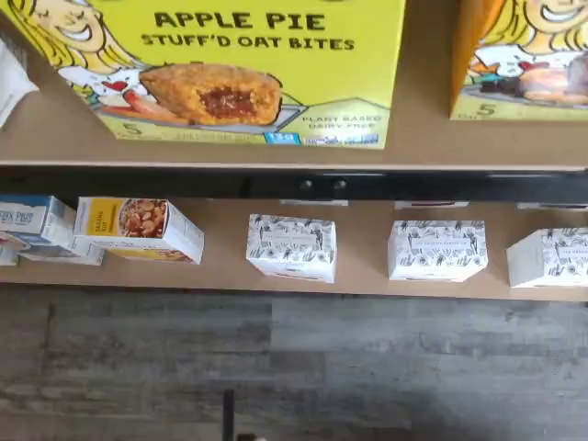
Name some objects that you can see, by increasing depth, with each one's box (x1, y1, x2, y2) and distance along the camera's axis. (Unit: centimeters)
- yellow apple pie box: [0, 0, 405, 149], 23.9 cm
- yellow apple pie box: [451, 0, 588, 120], 24.2 cm
- white patterned box: [506, 228, 588, 288], 73.6 cm
- white patterned box: [388, 220, 488, 282], 75.1 cm
- white patterned box: [246, 214, 336, 283], 77.2 cm
- yellow and white box: [74, 198, 204, 265], 78.2 cm
- blue and white box: [0, 196, 104, 266], 79.3 cm

